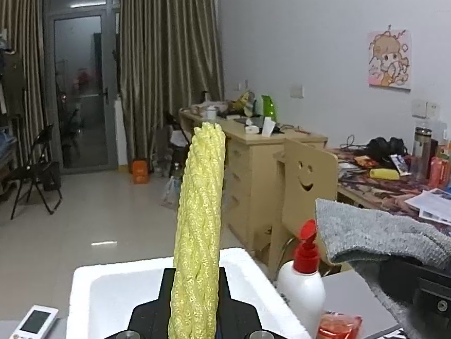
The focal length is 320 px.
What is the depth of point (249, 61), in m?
2.862
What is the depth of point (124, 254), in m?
2.029
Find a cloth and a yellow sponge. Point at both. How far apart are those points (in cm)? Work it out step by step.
Cloth: pixel (171, 55), depth ≈ 342.5 cm
Yellow sponge: pixel (194, 298), depth ≈ 7.9 cm
Difference across the image ≈ 165.3 cm
Depth difference = 342.5 - 7.9 = 334.6 cm
Straight-line distance = sqrt(difference across the image^2 + depth difference^2) = sqrt(165.3^2 + 334.6^2) = 373.2 cm
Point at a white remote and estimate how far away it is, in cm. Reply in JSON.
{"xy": [29, 335], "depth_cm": 37.0}
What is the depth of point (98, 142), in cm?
373.3
